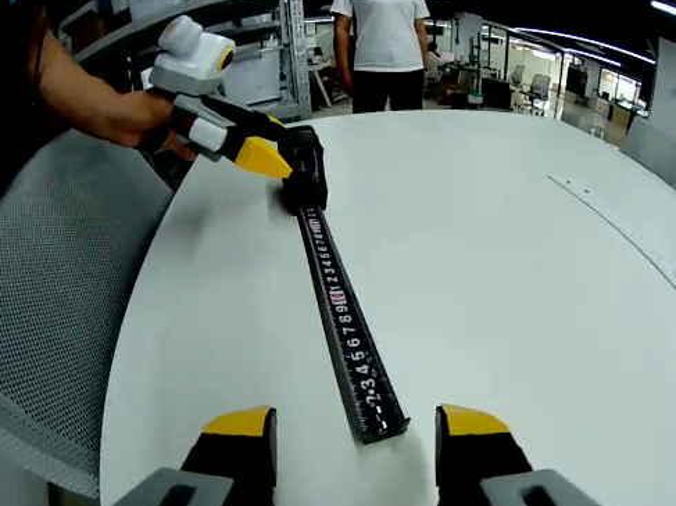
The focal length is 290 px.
### Not the pixel distance, the real one: how far is the spot at pixel (367, 363) from the spot at pixel (214, 78)?
Roughly 0.290 m in a straight line.

### Need depth of the person seen at (385, 25) from the camera.
1.042 m, roughly.

### How much distance separates the camera from the spot at pixel (515, 72)?
Approximately 4.114 m.

### How far back from the lens is the spot at pixel (522, 204)?
0.311 m from the camera.

### Estimate how far the person seen at (385, 25) lies from the spot at pixel (522, 204) in the physical scene.
I get 1.231 m.

### For the log: distance between the spot at pixel (515, 72) and the spot at pixel (451, 266)?
Estimated: 6.188 m.

### Not the pixel distance, the real one: how far is the spot at pixel (583, 200) from the spot at pixel (282, 495)?
About 0.497 m, straight-line.

### The spot at pixel (367, 363) closer than the spot at pixel (214, 78)?
yes

